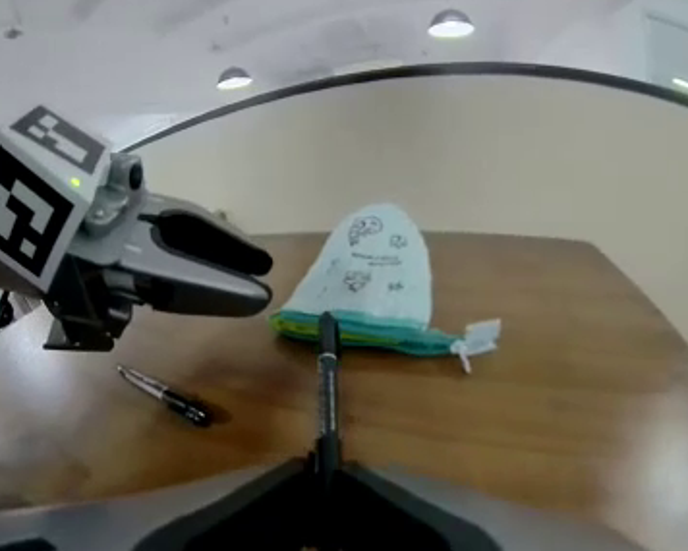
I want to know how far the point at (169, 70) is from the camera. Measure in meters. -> 3.663
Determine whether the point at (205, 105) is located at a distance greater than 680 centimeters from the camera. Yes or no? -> No
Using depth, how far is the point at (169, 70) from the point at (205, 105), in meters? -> 0.803
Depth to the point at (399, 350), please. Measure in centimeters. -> 21.8
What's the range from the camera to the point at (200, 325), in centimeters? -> 29.0
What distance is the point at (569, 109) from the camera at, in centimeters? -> 36.0
